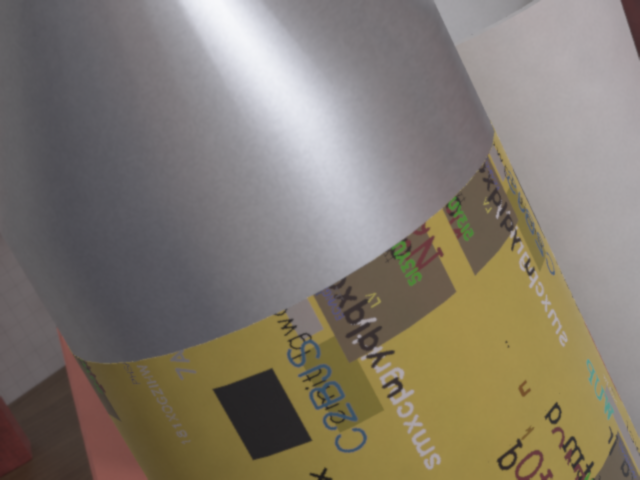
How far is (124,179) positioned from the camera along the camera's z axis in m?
0.17

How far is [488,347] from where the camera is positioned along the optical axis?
0.614 feet

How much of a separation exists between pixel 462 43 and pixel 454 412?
10.9cm

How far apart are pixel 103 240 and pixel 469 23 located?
0.18 m

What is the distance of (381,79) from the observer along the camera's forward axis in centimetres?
17.8

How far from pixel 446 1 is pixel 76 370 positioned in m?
0.31

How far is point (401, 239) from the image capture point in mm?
179

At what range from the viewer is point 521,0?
331 mm

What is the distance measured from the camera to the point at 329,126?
17.4 centimetres

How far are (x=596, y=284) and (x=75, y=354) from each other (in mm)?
135

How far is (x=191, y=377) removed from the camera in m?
0.18

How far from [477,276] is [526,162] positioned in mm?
104

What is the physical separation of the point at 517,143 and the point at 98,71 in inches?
4.99

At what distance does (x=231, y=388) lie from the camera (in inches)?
7.14

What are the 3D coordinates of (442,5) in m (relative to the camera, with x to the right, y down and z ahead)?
(0.029, -0.055, 0.335)

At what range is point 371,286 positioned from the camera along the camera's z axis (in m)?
0.18

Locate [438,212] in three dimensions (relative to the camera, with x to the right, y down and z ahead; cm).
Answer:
(1.5, -0.4, 18.2)

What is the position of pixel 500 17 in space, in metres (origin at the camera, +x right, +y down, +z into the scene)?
(0.043, -0.052, 0.334)
